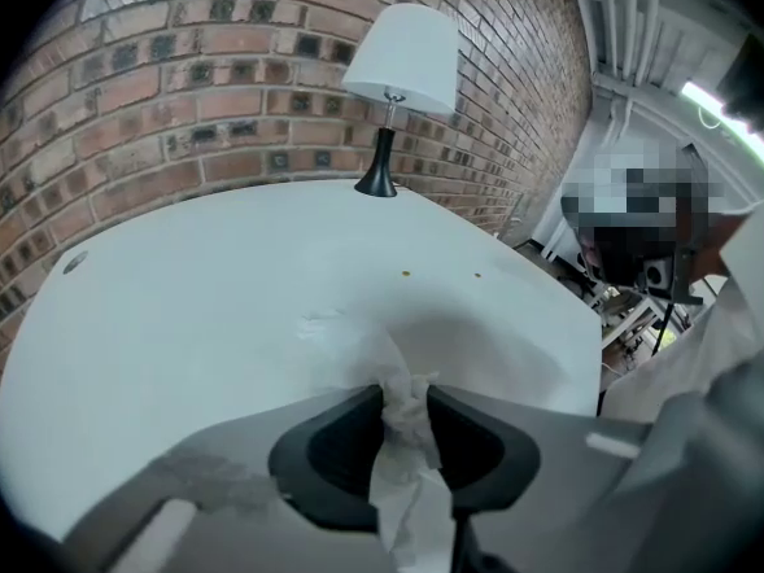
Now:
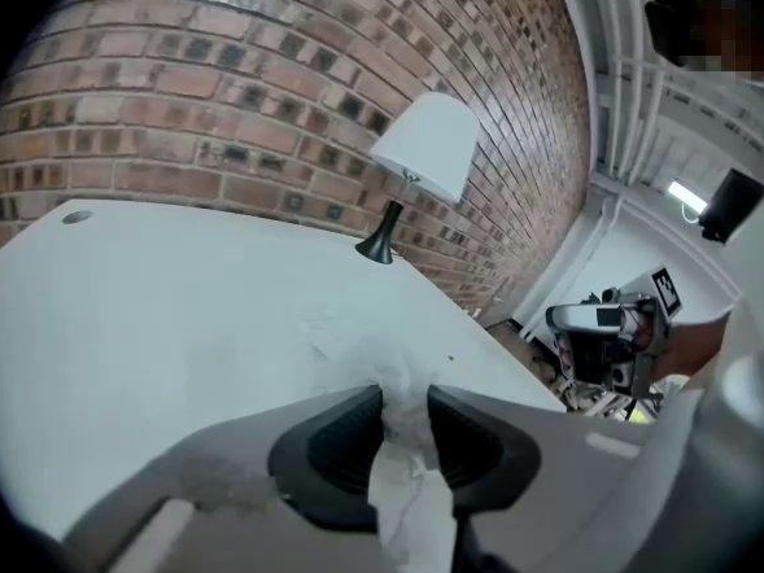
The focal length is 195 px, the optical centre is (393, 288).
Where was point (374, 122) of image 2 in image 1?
[337, 53]
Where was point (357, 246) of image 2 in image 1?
[355, 187]
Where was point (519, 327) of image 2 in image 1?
[540, 247]
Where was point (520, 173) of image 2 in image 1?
[515, 77]
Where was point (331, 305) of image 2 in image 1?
[343, 245]
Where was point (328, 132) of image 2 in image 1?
[292, 79]
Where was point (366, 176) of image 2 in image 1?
[346, 112]
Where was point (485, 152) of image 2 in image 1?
[471, 59]
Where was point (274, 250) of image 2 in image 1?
[272, 211]
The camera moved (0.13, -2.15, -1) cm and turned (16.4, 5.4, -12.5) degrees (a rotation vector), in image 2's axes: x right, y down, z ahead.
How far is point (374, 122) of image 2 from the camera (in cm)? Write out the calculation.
Match in image 1: (337, 53)
Lens distortion: too large to triangulate
Depth by eye ≈ 37.0 cm
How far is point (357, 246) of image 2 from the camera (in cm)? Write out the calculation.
Match in image 1: (355, 187)
Lens distortion: small
Corrected for the turn = (355, 187) rotated by (-16.4, -5.4, 12.5) degrees = (356, 242)
Disparity in y = 242 - 246 = -4 px, too small to triangulate
Depth by eye ≈ 44.5 cm
